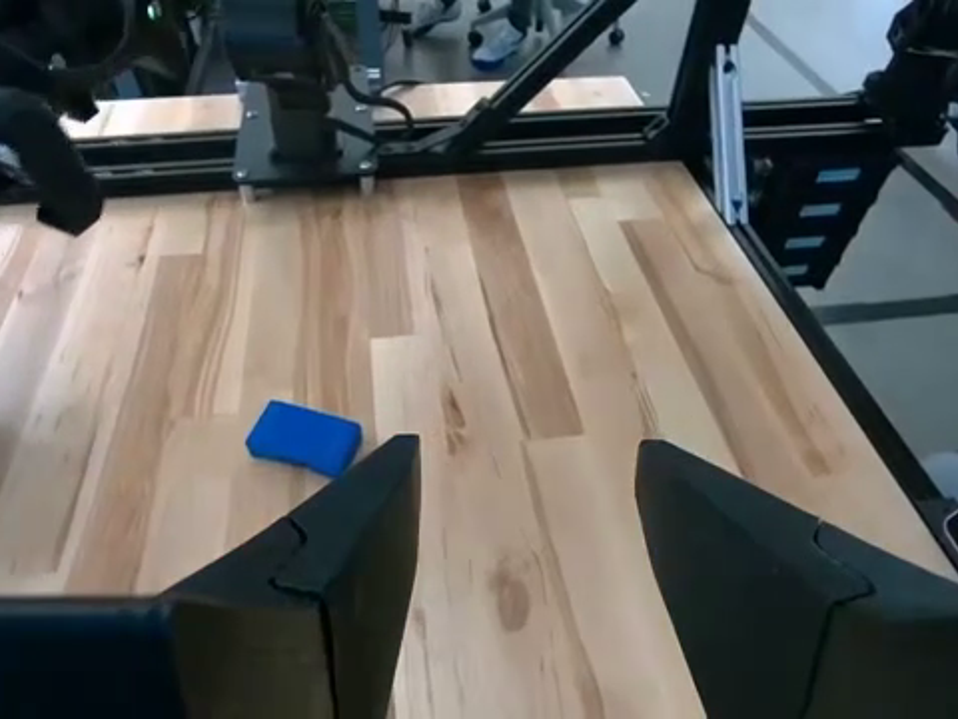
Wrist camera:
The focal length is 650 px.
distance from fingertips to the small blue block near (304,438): 30.1 centimeters
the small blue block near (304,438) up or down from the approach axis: down
